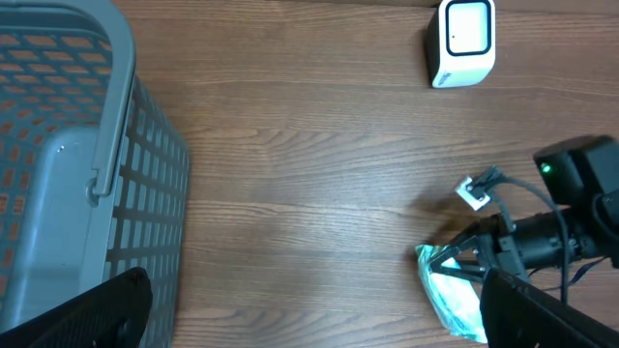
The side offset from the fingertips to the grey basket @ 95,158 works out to 0.154 metres to the left.
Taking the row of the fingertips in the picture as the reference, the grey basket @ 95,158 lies above it.
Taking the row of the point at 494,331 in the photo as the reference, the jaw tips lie above it.
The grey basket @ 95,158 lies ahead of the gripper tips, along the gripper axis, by 0.133 metres.
